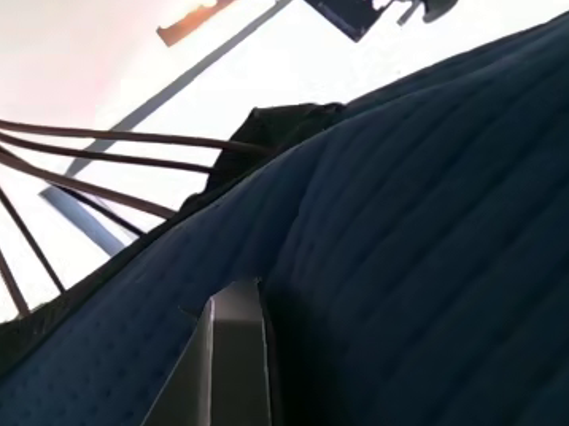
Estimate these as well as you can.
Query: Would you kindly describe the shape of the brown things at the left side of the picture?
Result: They are long, thin and gently curved, like cords.
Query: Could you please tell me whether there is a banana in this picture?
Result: No, there isn't.
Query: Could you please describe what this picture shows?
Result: A close, tilted view shows dark blue textured fabric filling much of the frame, with a dark gripper-like part at the bottom, thin brown cords at the left and a bright, pale background above.
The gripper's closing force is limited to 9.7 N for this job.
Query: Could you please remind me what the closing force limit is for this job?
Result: The closing force limit is 9.7 N.
Query: What depth would a depth sensor at the camera report for point (514,91)? Report lengths in centimeters. Reply in plain English.
Result: 9.4 centimeters.
Query: does the spot seen at (452,275) exceed 16 centimeters in distance from the camera
Result: no
